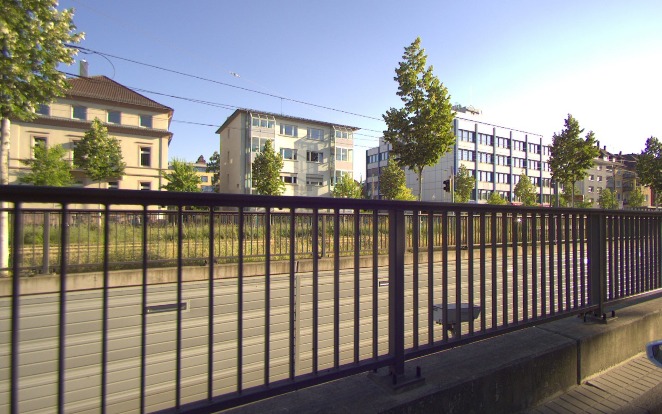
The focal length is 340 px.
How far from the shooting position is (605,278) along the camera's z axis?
3318 millimetres

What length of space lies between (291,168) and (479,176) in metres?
37.5

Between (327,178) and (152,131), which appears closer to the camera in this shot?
(152,131)

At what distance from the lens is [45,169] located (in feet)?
87.9

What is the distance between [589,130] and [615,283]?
15.6m

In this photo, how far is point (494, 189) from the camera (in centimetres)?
5771

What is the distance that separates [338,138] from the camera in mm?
46156

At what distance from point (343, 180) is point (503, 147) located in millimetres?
40743

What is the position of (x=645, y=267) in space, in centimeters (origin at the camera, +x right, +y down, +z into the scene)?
(356, 64, 387)

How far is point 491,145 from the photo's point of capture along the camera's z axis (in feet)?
210

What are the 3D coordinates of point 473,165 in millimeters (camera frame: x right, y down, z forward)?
(25292, -7755, 61526)

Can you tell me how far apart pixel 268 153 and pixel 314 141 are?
23.5 metres

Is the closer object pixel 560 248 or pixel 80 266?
pixel 560 248

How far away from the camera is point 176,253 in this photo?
22.8 ft

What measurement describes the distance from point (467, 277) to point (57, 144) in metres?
32.9

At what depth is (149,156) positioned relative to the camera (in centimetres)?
3612

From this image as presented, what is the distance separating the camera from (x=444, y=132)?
11.4 meters

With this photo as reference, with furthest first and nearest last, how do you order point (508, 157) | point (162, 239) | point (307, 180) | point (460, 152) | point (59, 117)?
point (508, 157)
point (460, 152)
point (307, 180)
point (59, 117)
point (162, 239)

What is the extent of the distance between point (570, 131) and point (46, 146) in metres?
35.5

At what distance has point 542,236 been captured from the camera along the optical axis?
282 centimetres

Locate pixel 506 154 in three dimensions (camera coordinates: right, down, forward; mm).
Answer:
(34169, -10392, 67148)

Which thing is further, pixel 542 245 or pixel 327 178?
pixel 327 178

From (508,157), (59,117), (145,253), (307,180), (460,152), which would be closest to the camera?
(145,253)
